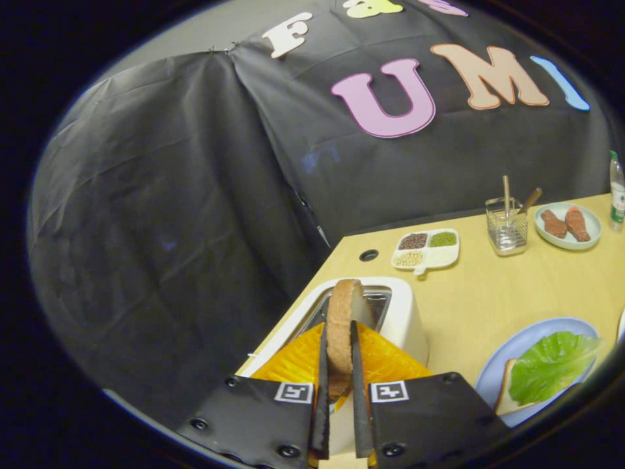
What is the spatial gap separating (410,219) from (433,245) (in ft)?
0.974

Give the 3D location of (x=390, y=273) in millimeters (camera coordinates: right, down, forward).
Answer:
(182, 104, 467)

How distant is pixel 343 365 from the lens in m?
0.091

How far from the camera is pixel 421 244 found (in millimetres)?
493

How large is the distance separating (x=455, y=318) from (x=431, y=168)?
57.3 centimetres

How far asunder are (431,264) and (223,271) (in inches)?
22.94

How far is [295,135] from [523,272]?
2.882 ft

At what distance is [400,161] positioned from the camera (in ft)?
2.147

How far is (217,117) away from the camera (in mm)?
628

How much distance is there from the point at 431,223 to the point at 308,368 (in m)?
0.676

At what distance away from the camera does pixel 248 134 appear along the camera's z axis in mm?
718

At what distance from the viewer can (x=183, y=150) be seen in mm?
550

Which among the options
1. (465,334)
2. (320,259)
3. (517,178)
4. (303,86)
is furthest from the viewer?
(320,259)

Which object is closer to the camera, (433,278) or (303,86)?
(433,278)

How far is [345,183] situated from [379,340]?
0.745 m

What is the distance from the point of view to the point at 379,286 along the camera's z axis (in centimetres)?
18.5

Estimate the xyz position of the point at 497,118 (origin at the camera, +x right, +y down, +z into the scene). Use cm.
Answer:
(56.3, -45.0, 38.4)

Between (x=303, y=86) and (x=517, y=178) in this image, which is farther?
(x=303, y=86)

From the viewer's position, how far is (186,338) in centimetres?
47.0

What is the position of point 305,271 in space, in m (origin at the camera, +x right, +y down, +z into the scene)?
(-0.030, 0.171, 0.860)

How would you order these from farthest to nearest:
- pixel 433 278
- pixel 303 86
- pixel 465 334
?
pixel 303 86 > pixel 433 278 > pixel 465 334

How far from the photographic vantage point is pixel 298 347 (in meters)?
0.104
